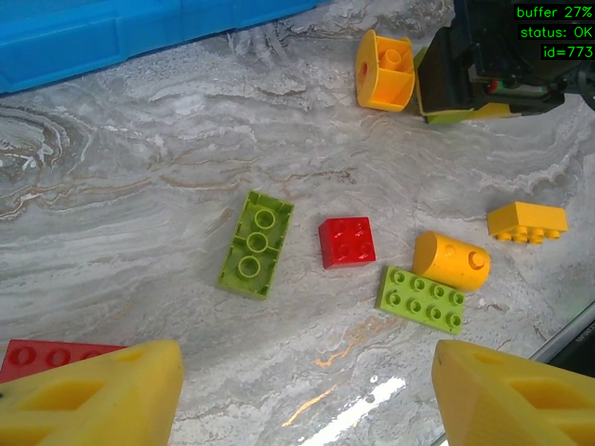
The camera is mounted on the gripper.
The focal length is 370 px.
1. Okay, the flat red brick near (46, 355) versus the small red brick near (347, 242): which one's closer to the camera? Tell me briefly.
It's the flat red brick.
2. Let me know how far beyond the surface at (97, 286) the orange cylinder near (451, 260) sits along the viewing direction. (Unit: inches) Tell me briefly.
Around 1.4 inches, I think.
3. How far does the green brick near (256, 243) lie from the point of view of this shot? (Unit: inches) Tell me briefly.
Estimated at 9.1 inches.
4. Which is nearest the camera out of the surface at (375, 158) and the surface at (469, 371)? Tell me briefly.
The surface at (469, 371), it seems.
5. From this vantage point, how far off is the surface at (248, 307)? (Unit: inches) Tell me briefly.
The depth is 9.2 inches.
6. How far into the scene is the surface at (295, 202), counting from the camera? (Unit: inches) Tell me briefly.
Somewhere near 10.4 inches.
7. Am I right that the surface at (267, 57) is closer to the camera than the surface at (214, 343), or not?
no
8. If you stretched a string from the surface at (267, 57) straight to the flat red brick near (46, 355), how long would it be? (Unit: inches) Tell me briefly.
I get 10.0 inches.
